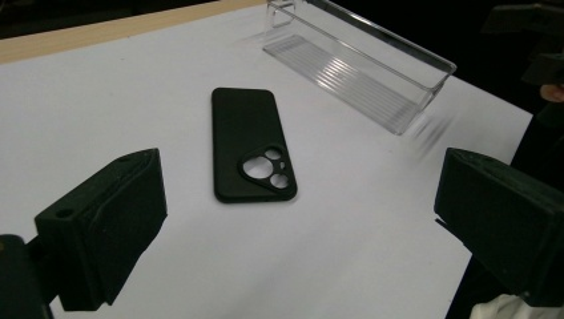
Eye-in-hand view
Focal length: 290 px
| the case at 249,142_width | 3.0 in |
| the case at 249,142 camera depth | 11.8 in |
